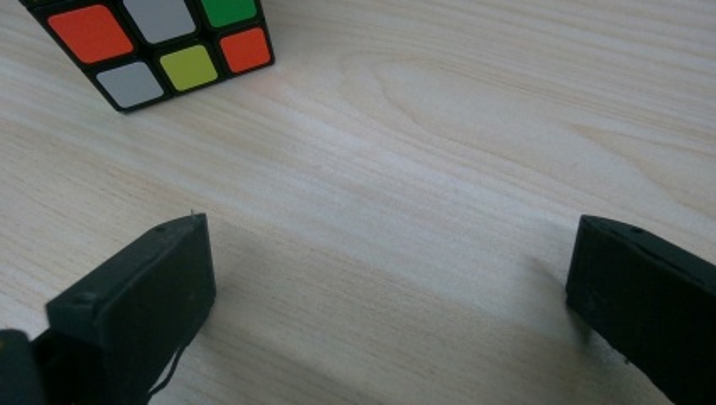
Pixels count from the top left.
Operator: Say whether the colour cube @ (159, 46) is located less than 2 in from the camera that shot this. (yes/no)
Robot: no
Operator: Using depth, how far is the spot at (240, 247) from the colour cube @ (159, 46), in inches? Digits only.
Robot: 2.6
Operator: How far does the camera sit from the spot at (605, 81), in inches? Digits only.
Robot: 5.1
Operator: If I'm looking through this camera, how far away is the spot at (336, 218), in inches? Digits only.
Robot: 4.2
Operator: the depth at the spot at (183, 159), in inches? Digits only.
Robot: 4.6
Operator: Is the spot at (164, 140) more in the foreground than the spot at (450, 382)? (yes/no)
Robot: no
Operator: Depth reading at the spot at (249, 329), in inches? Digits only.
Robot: 3.7
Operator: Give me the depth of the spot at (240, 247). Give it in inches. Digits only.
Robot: 4.1
